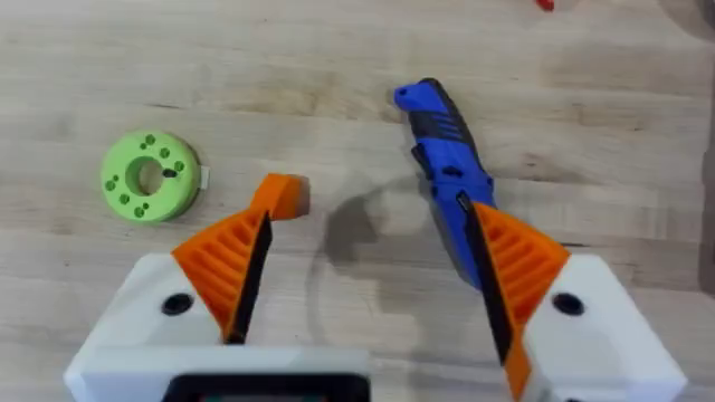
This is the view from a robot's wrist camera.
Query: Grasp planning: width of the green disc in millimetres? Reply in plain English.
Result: Just about 97 mm.
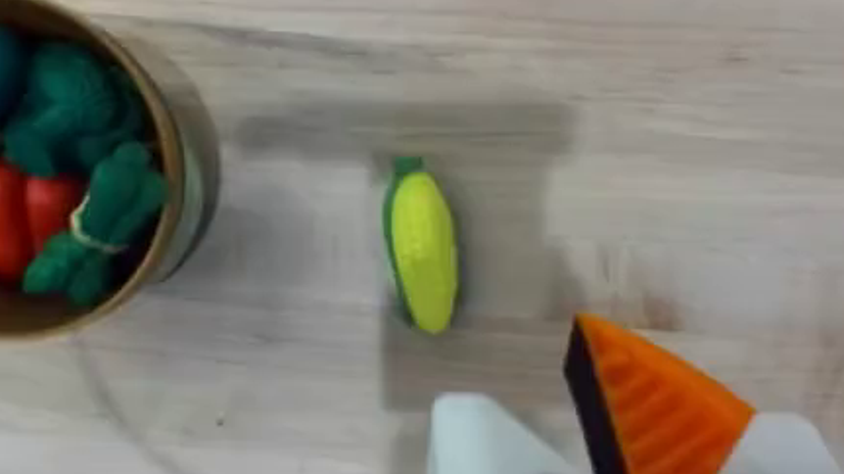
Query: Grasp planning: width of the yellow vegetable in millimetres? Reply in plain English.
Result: Just about 36 mm.
